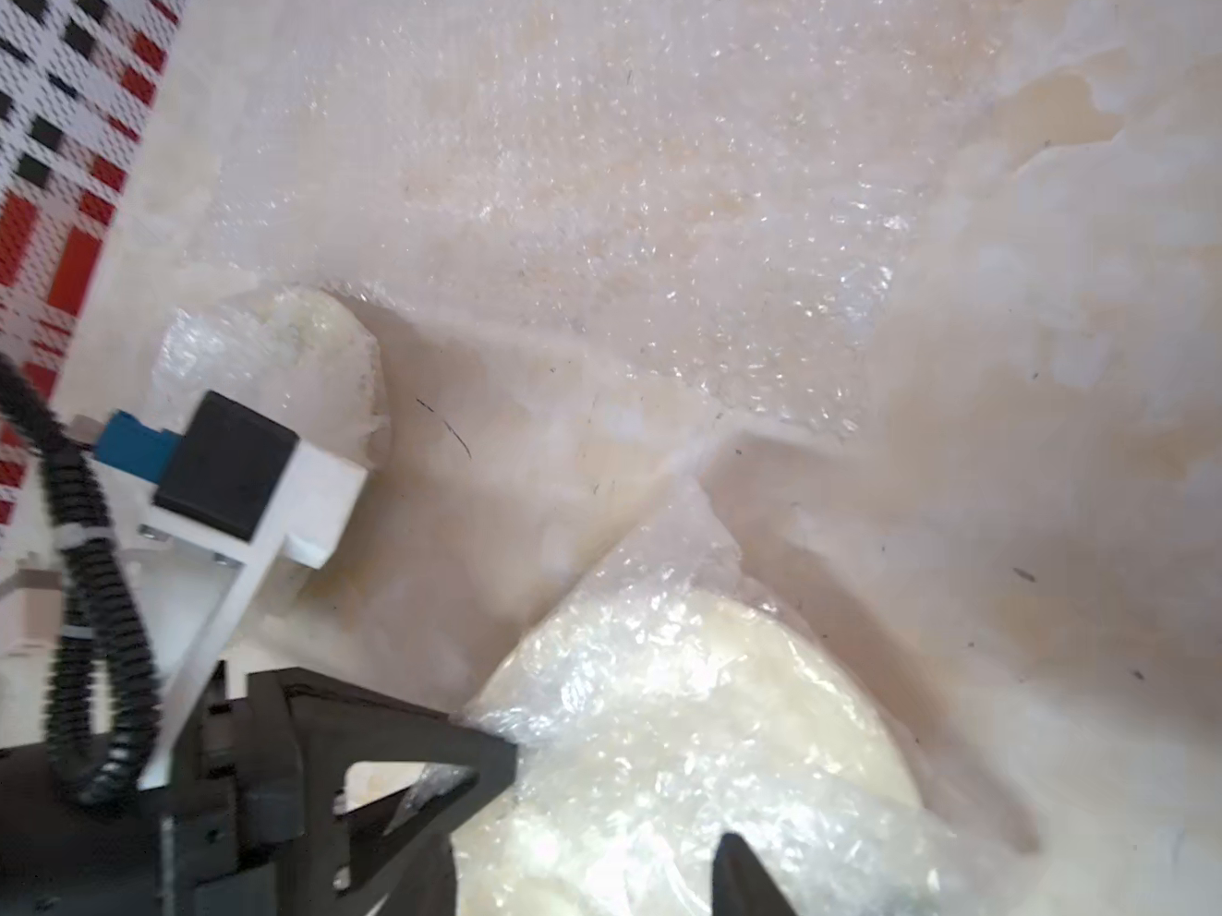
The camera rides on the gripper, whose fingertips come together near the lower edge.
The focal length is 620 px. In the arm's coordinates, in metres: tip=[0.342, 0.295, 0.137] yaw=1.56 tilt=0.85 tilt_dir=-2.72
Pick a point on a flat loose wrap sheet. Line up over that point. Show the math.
Flat loose wrap sheet: at (589, 168)
Going straight down, the gripper lands at: (736, 796)
Offset right in the picture ~ -0.048 m
Offset up in the picture ~ 0.251 m
Picture right, in the arm's axes = (cos(yaw), sin(yaw)) = (cos(1.56), sin(1.56)) = (0.011, 1.000)
Picture up, in the arm's axes = (-sin(yaw), cos(yaw)) = (-1.000, 0.011)
Move = offset right * picture right + offset up * picture up = -0.048 * (0.011, 1.000) + 0.251 * (-1.000, 0.011) = (-0.252, -0.045) m
New position = tip + move = (0.342, 0.295) + (-0.252, -0.045) = (0.090, 0.250) m
Length of the move = sqrt((-0.252)**2 + (-0.045)**2) = 0.256 m
Lined up before moving (within 0.02 m)? 0.256 >= 0.02, so no
